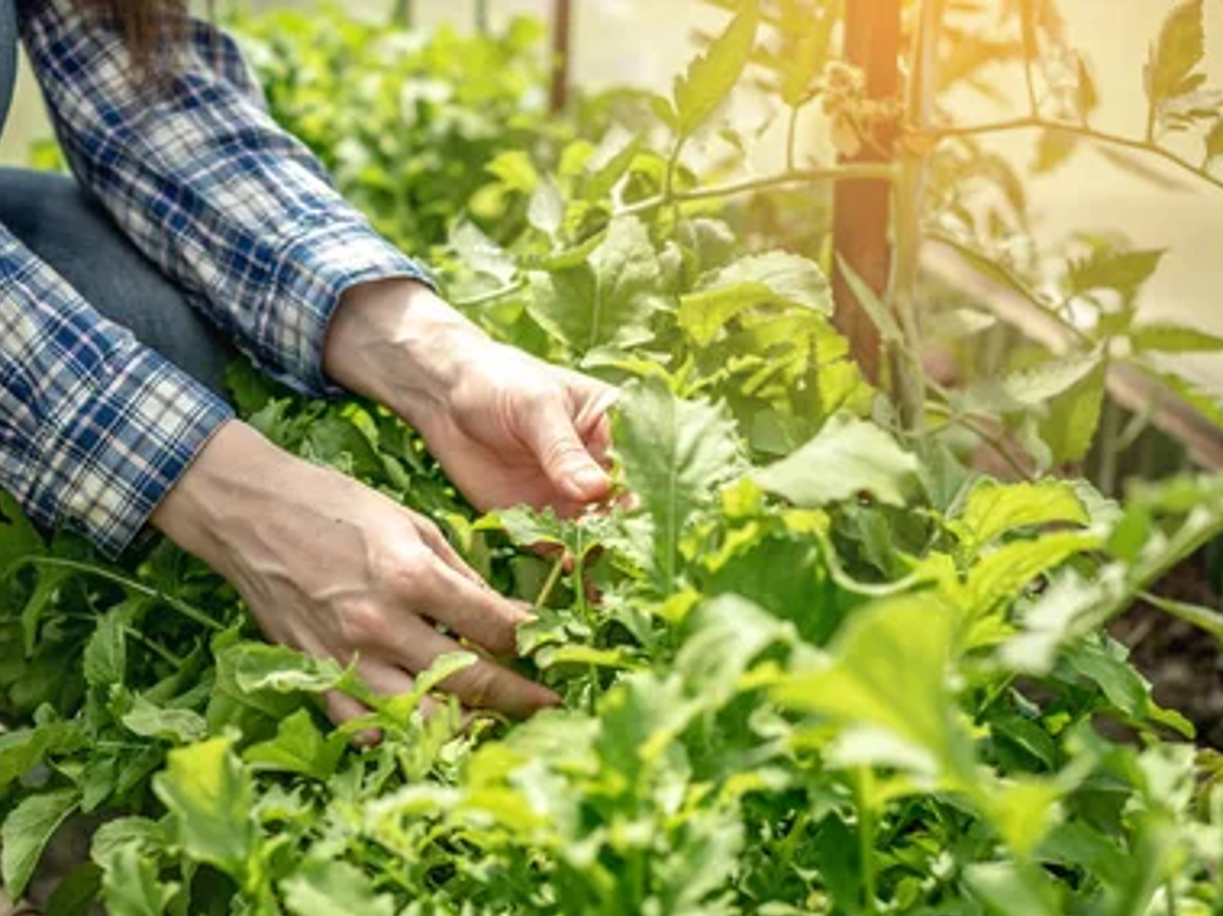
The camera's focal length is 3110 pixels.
The range from the camera to the shirt cuff located at [124, 446] is 150 cm.
